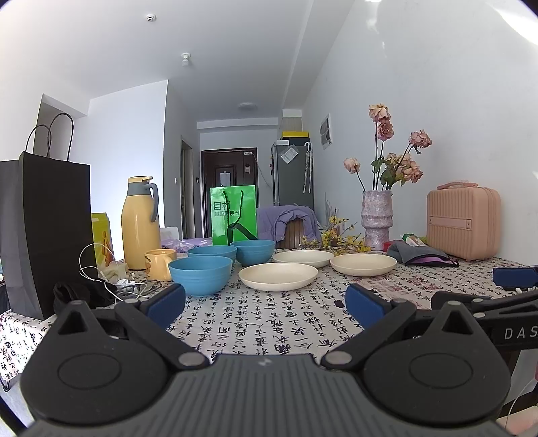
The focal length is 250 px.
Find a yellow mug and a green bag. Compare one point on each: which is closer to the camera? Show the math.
Yellow mug: pixel (157, 258), depth ≈ 61.1 cm
Green bag: pixel (232, 204), depth ≈ 91.0 cm
Compare the depths: 61.1 < 91.0
Closer: yellow mug
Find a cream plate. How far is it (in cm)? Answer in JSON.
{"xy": [271, 276], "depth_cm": 63.7}
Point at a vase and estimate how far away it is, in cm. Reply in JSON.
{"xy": [376, 214], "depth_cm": 89.5}
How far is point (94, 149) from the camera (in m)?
2.770
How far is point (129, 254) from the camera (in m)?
0.730
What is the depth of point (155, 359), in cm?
5.4
